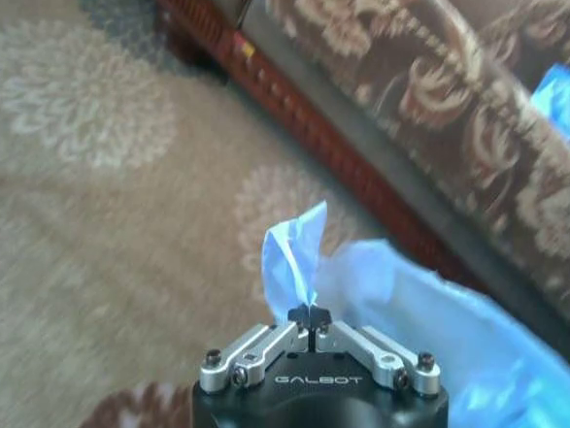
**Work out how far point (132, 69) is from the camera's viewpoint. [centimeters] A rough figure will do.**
75 centimeters.

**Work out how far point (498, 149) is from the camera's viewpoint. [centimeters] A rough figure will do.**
67 centimeters.

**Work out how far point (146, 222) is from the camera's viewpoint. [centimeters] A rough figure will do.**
57 centimeters.

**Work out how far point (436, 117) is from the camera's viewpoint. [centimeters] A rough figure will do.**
67 centimeters.

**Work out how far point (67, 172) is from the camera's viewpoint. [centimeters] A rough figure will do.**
53 centimeters.

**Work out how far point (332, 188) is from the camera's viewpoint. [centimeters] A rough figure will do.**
101 centimeters.

